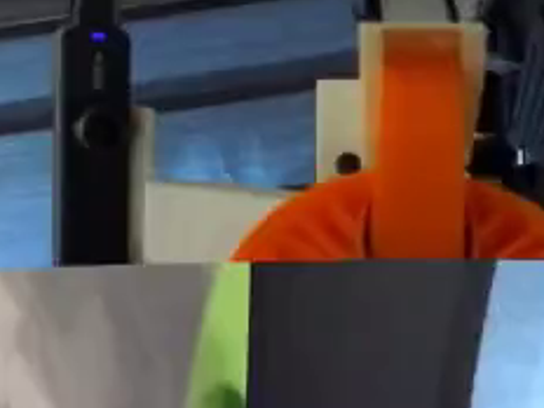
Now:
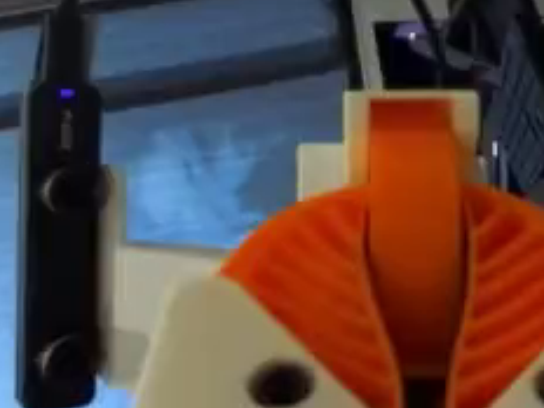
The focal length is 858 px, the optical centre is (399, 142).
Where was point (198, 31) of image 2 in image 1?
[230, 39]
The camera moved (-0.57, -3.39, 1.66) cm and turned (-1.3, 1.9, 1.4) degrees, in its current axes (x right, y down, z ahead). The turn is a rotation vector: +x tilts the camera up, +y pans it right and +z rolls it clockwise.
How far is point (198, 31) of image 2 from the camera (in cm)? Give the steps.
Match in image 1: (230, 39)
Lens distortion: small
Corrected for the turn = (230, 39) rotated by (1.3, -1.9, -1.4) degrees = (197, 23)
Shift in y = 23 - 31 = -8 px, too small to triangulate
Depth ≈ 357.5 cm
